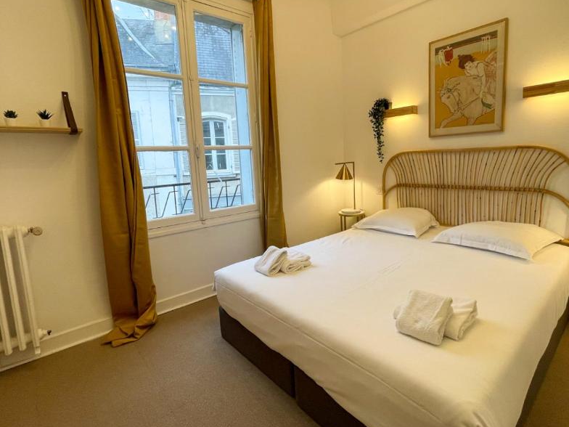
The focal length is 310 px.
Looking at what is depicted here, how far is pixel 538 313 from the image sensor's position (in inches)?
54.4

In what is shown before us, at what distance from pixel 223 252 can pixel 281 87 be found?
70.9 inches

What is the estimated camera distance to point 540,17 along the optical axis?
2.16 metres

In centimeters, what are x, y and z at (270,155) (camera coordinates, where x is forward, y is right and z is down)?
(304, -13, -59)

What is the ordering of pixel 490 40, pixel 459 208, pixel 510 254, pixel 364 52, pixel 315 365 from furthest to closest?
pixel 364 52 → pixel 459 208 → pixel 490 40 → pixel 510 254 → pixel 315 365

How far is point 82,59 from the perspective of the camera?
2.19m

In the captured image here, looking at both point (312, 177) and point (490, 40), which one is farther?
point (312, 177)

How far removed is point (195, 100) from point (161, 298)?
1.73 metres

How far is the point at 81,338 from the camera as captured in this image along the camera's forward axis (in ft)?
7.80

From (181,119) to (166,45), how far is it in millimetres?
604

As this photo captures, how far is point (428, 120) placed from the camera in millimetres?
2927

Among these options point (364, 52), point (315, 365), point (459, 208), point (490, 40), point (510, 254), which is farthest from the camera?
point (364, 52)

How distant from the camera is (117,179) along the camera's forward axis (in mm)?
2262

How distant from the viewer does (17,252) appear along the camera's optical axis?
2.01 m

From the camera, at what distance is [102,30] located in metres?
2.08

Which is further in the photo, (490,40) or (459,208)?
(459,208)

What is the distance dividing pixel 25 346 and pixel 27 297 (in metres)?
0.31

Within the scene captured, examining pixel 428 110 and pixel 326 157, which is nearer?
pixel 428 110

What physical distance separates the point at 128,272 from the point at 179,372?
858 mm

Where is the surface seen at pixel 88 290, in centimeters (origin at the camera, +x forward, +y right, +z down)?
(239, -143, 56)

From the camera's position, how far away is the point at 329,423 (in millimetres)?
1420

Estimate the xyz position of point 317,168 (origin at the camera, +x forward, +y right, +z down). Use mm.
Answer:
(3604, 402, -538)

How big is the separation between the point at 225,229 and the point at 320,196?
127 centimetres
